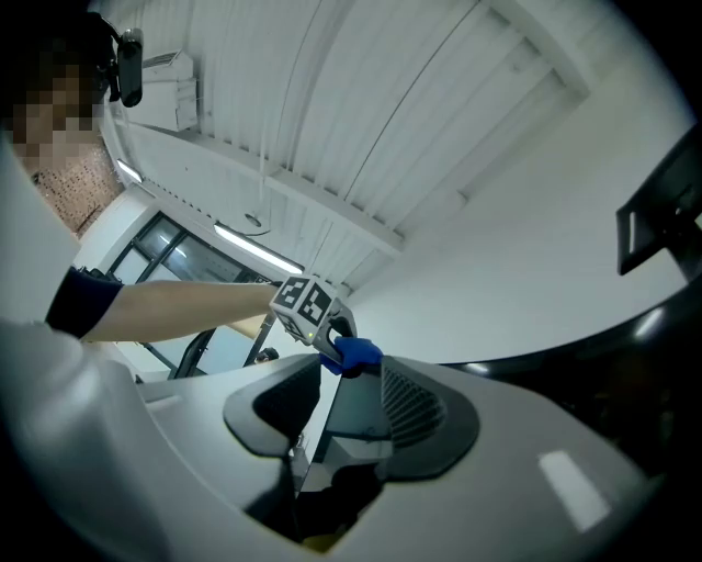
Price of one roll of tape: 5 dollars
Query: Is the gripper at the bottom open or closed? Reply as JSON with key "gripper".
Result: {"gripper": "open"}
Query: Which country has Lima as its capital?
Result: Peru
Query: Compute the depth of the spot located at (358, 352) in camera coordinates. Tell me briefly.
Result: 0.307 metres, roughly.
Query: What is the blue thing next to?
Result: The blue thing is next to the white device with black-and-white markers.
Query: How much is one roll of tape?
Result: One roll of tape costs 5 dollars.
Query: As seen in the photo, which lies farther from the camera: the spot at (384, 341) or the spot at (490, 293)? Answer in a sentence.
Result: I think the spot at (384, 341).
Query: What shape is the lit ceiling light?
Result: Long and straight, like a tube
